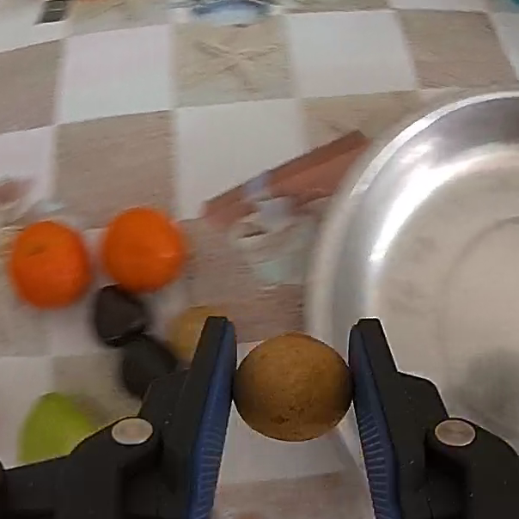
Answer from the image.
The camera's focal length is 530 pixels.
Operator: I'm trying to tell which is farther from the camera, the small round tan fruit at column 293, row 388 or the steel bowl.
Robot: The steel bowl is the more distant one.
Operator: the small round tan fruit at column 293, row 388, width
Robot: Around 2.5 cm, I'd say.
